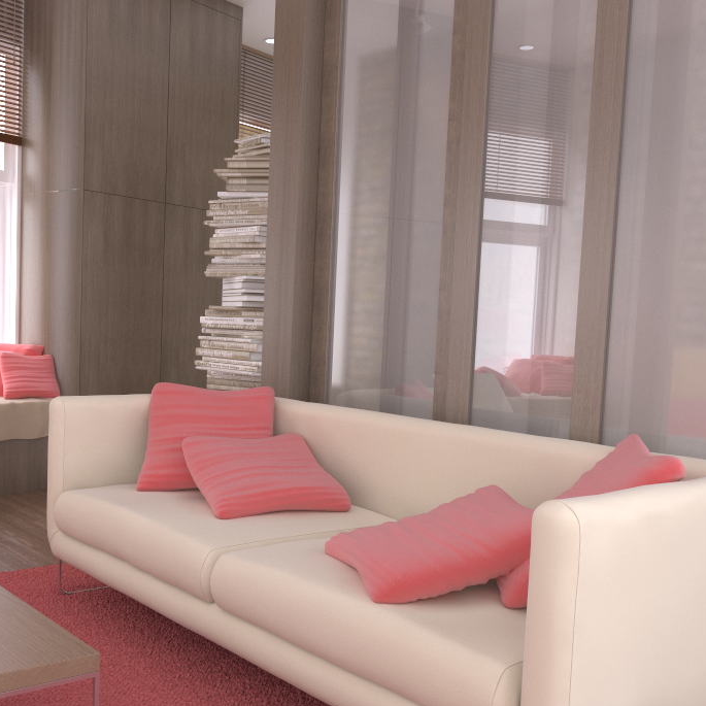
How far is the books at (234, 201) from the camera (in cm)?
515.0
